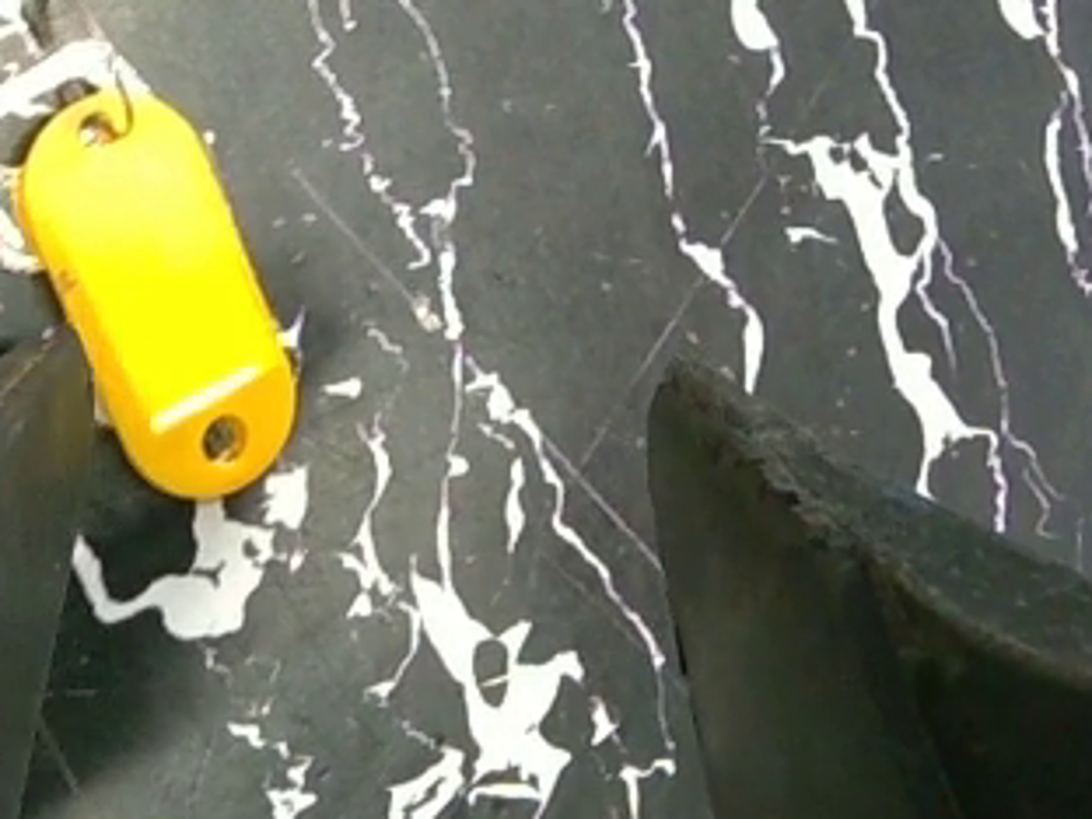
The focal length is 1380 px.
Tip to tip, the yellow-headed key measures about 4.9 centimetres.
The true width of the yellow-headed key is 2.1 centimetres.
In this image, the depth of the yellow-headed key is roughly 15.1 centimetres.
